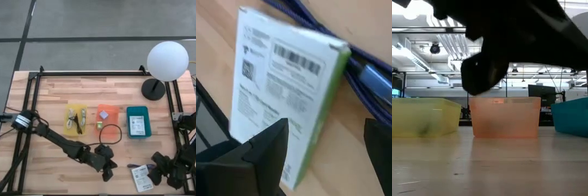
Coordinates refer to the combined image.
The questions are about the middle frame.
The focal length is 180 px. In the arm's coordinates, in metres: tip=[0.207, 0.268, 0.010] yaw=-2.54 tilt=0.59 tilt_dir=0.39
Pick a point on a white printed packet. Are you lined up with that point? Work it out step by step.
White printed packet: pixel (286, 82)
Going straight down, the gripper lands at: (341, 120)
Error right in the image ≈ -0.026 m
Error up in the image ≈ 0.028 m
Image right, in the arm's axes = (cos(yaw), sin(yaw)) = (cos(-2.54), sin(-2.54)) = (-0.824, -0.566)
Image up, in the arm's axes = (-sin(yaw), cos(yaw)) = (0.566, -0.824)
Move = error right × image right + error up × image up = -0.026 × (-0.824, -0.566) + 0.028 × (0.566, -0.824) = (0.037, -0.008) m
New position = tip + move = (0.207, 0.268) + (0.037, -0.008) = (0.244, 0.260) m
Distance to move = √(0.037² + (-0.008)²) = 0.038 m
Lined up (within 0.02 m)? 0.038 ≥ 0.02, so no
